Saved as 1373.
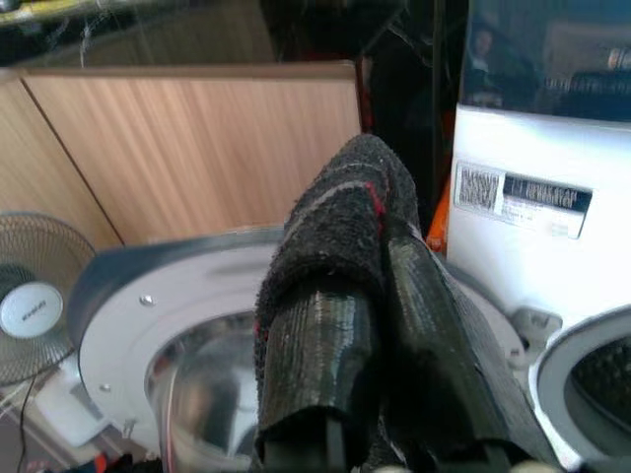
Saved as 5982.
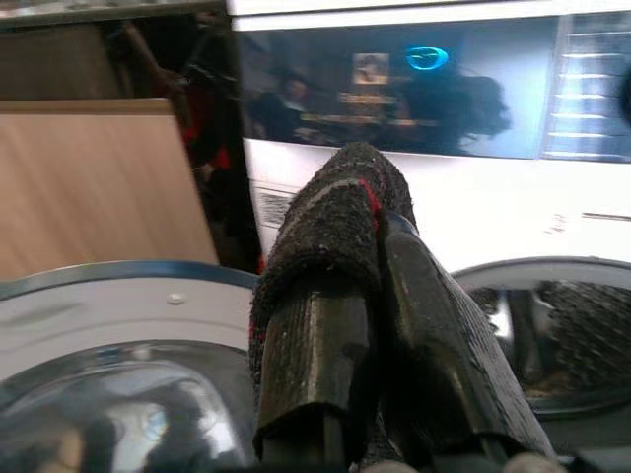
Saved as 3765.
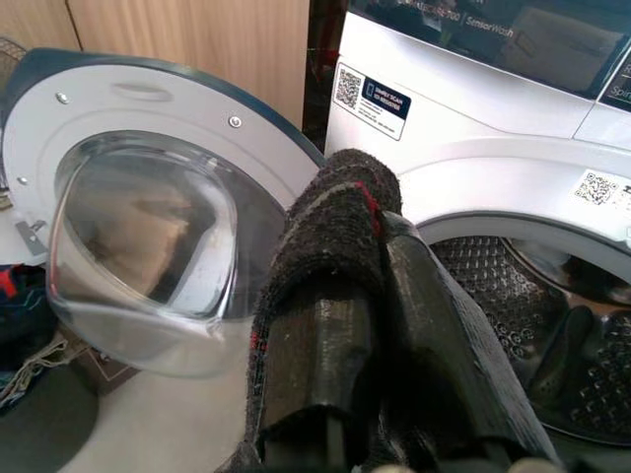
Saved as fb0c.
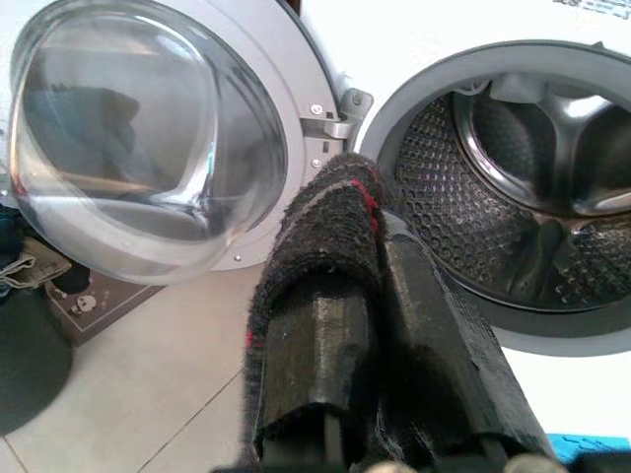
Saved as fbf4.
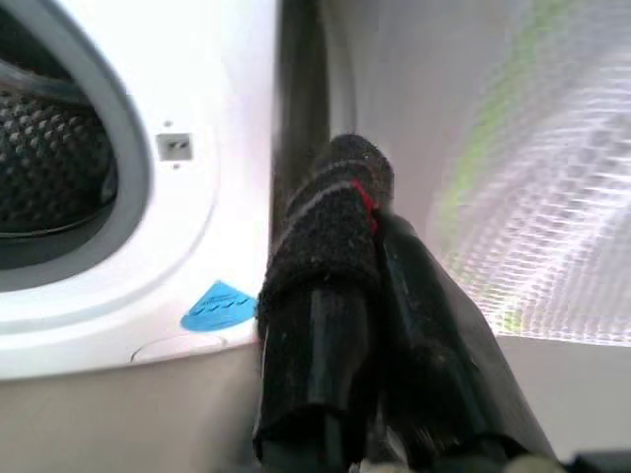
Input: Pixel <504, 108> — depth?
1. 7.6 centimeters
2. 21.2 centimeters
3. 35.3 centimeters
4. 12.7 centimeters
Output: 2
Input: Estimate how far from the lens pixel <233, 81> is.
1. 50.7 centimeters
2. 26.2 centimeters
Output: 2
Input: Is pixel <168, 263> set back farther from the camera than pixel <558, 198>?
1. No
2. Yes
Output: 2
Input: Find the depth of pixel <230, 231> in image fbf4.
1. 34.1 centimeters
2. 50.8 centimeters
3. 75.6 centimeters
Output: 1
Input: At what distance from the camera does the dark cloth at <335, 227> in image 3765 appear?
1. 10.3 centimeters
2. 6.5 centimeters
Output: 2
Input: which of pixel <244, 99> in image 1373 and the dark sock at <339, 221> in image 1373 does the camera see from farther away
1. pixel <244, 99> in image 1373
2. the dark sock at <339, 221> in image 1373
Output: 1
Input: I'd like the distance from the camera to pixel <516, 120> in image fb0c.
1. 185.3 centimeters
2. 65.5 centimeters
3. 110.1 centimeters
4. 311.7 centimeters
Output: 2
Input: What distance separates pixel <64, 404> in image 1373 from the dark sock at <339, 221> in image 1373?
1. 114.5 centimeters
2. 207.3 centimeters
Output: 1
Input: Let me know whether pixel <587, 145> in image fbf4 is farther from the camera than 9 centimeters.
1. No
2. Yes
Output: 2
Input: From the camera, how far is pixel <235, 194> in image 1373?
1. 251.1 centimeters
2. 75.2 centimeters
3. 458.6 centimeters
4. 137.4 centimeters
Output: 2
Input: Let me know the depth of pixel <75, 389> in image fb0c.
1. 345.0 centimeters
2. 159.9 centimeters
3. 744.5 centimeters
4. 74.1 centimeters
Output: 4
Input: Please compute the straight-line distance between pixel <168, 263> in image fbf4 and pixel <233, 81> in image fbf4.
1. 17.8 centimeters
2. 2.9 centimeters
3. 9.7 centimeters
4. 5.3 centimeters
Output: 1
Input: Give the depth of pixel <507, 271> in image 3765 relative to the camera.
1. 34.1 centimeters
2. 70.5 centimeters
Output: 2
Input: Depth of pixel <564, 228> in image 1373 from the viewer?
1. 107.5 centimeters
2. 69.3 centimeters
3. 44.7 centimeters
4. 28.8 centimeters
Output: 4
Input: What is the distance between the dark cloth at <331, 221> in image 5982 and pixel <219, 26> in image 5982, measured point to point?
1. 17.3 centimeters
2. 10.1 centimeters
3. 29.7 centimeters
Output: 3
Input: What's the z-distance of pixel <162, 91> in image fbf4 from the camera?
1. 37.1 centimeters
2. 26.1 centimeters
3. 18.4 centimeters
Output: 2
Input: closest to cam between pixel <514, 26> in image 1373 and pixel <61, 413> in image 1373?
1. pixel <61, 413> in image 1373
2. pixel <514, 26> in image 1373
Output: 2
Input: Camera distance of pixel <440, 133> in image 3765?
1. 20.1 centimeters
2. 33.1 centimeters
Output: 2
